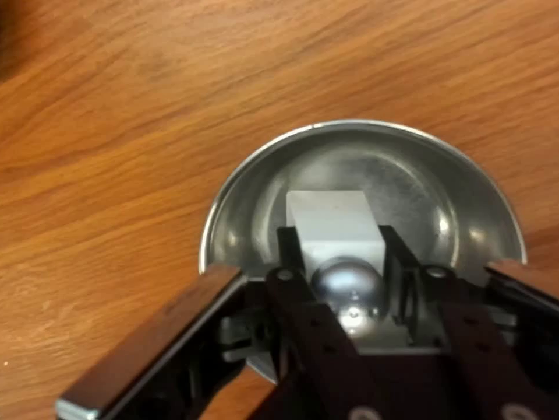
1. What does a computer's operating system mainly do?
Manages hardware and runs programs
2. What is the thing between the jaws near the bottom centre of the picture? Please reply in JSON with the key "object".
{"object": "a white item with a rounded silver top, probably a salt shaker"}
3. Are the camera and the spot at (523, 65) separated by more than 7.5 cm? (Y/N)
Y
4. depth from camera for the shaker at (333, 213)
Approximately 16.8 cm.
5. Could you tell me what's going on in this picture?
A dark mechanical gripper reaches in from the bottom of the view, with a white item topped by a shiny silver dome between its jaws. It looks like a salt shaker, and it is in or just above a shiny metal bowl. The bowl sits on a brown wood-grain surface.
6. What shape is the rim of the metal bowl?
The rim of the bowl is round.
